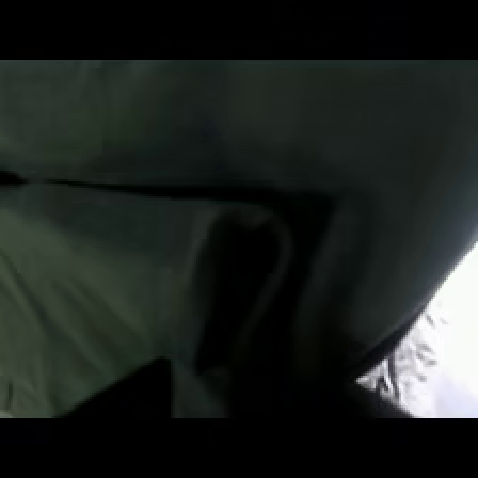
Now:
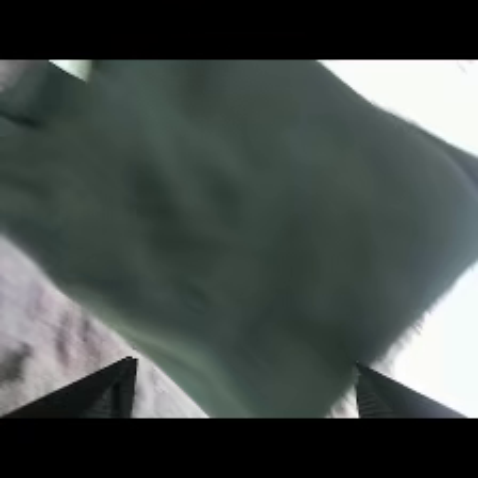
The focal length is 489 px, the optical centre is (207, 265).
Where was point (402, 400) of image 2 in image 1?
on the gripper
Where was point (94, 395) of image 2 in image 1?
on the gripper
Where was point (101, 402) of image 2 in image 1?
on the gripper
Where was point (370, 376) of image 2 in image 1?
on the gripper
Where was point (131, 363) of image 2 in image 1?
on the gripper
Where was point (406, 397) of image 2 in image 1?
on the gripper
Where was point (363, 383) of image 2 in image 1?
on the gripper
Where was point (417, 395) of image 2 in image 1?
on the gripper
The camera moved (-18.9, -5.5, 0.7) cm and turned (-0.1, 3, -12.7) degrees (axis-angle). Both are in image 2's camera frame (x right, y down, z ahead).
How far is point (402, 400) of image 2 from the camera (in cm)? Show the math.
In image 1: it moves with the camera, so can't triangulate
Depth by eye ≈ 12.6 cm
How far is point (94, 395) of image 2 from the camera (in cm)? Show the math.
In image 1: it moves with the camera, so can't triangulate
Depth by eye ≈ 13.0 cm
